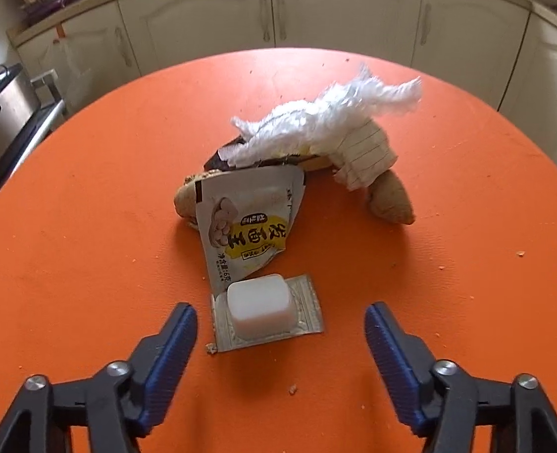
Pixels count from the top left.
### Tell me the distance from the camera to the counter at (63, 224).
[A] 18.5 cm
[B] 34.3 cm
A

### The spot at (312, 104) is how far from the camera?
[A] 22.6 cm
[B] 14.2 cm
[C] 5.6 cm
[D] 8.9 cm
B

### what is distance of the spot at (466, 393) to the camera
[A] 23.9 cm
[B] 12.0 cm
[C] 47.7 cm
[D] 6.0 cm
D

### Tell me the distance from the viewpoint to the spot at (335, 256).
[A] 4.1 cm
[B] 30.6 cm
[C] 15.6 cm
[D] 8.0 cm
C

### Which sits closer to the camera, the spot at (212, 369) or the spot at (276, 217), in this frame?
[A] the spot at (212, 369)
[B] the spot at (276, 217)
A

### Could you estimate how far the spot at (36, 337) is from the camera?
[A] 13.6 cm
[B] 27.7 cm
A

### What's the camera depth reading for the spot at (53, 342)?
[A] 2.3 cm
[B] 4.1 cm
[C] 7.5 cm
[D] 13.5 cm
D

